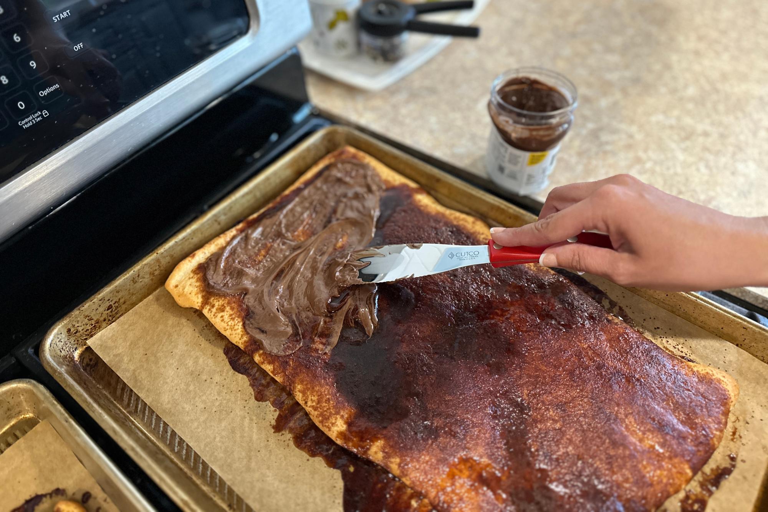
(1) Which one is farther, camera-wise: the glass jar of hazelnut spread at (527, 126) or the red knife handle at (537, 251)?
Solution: The glass jar of hazelnut spread is further away.
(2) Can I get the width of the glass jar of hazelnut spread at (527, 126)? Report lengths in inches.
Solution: I'd put it at 3.1 in.
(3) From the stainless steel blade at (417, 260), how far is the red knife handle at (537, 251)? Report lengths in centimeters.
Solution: roughly 10.7 cm
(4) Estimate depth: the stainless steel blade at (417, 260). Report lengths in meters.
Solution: About 0.524 m from the camera.
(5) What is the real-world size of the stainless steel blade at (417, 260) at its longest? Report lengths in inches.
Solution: Maybe 4.6 in.
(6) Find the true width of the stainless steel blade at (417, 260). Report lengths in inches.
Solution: My estimate is 1.2 in.
